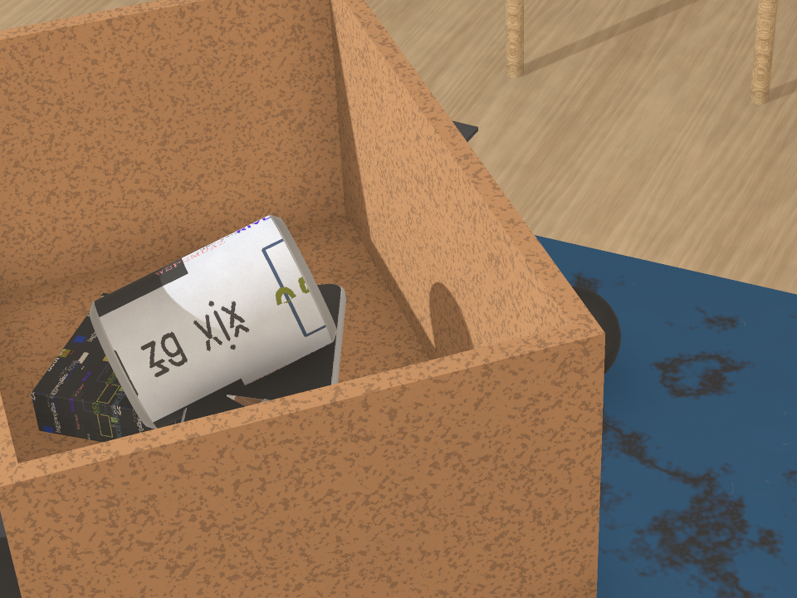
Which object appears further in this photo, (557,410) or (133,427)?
(133,427)

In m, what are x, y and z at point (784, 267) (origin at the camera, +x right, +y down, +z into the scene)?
(0.511, -0.042, 2.324)

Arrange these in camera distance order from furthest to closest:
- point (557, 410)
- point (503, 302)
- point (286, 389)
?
point (286, 389) → point (503, 302) → point (557, 410)

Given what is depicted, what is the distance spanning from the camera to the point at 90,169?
1048mm

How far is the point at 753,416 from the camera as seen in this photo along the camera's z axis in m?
0.962

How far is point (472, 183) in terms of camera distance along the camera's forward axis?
845 millimetres

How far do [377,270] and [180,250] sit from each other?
0.127 m

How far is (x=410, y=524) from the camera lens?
0.774 meters

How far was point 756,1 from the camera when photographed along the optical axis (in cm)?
292.0

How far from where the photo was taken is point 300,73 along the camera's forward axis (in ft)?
3.472

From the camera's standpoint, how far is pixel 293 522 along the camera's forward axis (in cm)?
75.0

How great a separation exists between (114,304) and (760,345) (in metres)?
0.373

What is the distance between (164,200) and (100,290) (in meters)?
0.067

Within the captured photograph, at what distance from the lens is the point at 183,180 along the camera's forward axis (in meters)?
1.074

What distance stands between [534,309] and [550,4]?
2.210 meters

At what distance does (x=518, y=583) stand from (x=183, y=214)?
37.6cm

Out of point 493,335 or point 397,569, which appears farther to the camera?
point 493,335

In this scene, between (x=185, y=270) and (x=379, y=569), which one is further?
(x=185, y=270)

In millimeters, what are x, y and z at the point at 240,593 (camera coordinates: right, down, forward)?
(-69, 128, 764)

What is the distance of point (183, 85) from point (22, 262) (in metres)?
0.149

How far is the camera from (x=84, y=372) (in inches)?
37.94

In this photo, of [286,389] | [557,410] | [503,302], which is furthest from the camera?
[286,389]

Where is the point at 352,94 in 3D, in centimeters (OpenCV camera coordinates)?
(-2.7, -12.0, 103.5)
